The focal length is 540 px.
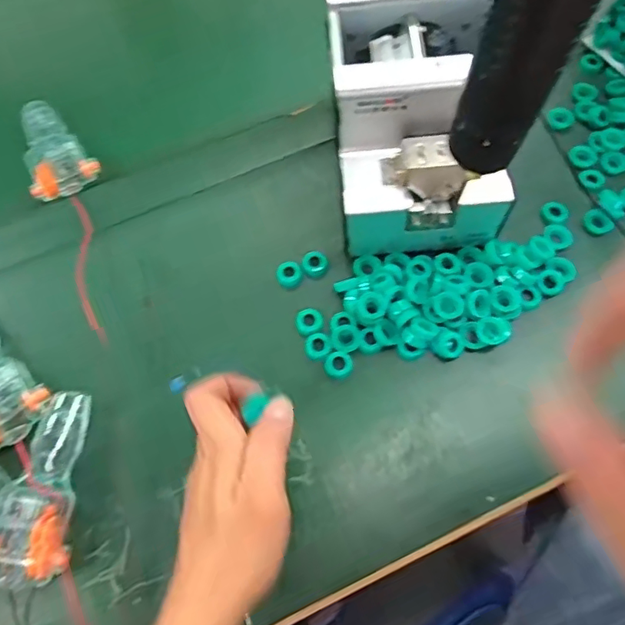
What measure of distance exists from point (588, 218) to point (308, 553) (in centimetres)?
34.7

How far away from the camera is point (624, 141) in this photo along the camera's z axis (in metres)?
0.47

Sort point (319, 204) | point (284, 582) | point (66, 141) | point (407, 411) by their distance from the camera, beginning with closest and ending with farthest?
point (284, 582) < point (407, 411) < point (319, 204) < point (66, 141)

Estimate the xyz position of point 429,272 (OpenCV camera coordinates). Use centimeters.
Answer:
(9.6, -3.5, 44.1)

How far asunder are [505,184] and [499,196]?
10 mm

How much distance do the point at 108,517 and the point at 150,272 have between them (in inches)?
7.69

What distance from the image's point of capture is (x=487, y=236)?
0.44 metres

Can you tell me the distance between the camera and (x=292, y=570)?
381 millimetres

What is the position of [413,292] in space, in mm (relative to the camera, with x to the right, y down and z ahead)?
(81, -19, 431)

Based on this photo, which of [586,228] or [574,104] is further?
[574,104]

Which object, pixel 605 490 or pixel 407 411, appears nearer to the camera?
pixel 605 490

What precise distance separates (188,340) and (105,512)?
0.449 ft

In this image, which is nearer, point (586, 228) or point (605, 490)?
point (605, 490)

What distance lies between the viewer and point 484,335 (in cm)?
42.1

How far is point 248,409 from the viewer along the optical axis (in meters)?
0.34

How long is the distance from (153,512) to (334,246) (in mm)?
246

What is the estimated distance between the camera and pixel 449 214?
0.40m

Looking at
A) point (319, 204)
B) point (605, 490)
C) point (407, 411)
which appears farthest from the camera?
point (319, 204)

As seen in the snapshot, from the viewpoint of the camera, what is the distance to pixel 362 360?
428 millimetres

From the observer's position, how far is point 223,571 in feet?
0.95

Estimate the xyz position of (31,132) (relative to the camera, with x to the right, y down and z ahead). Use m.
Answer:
(-0.285, -0.186, 0.539)

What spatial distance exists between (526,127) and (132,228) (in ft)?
1.21

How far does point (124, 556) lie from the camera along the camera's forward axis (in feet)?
1.30
